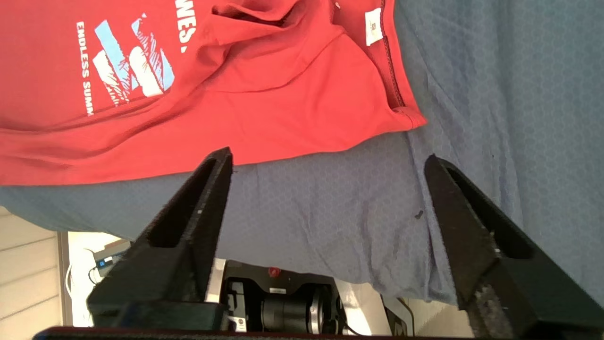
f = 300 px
Now find how far point (137, 282) is from point (445, 190). Answer in millimetres. Just the number.
Answer: 94
What depth does the camera see point (372, 61) at in millimetres? Just the number.
Answer: 263
Camera-to-point (137, 282) range in millimetres? Just the number.
Answer: 67
How far does the camera sit from point (81, 267) in millimetres? Just the number.
Answer: 1215
How far is point (372, 61) located from point (81, 267) in millimetres? Just the number.
Answer: 1439
